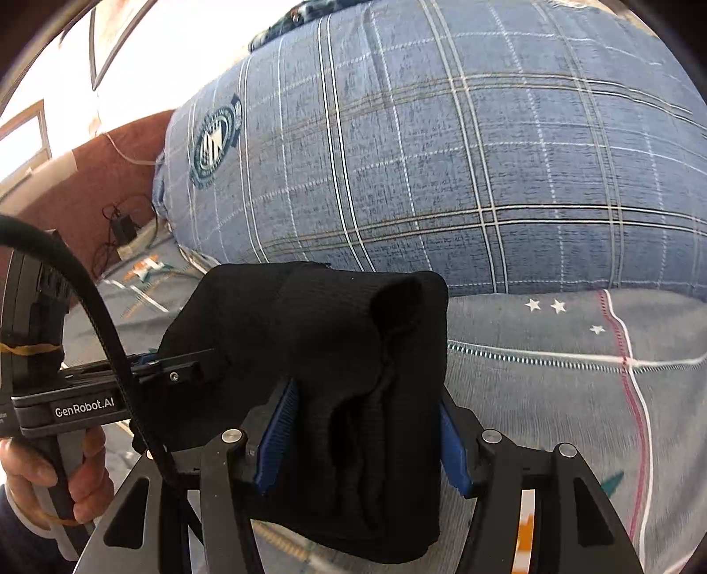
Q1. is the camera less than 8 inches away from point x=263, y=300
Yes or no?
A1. yes

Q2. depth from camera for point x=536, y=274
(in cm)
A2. 25.3 centimeters

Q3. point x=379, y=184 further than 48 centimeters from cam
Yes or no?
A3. no

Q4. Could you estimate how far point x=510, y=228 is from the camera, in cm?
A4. 24.2 centimeters

